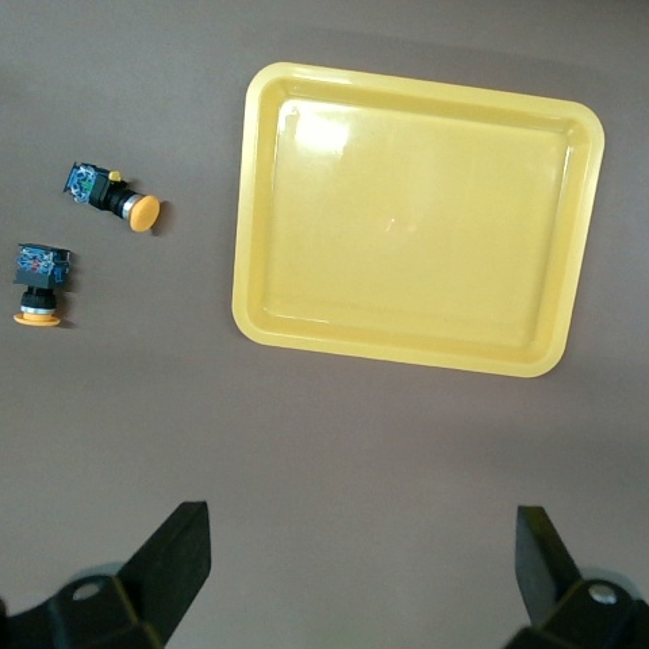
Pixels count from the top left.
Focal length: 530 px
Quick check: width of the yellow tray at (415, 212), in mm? 335 mm
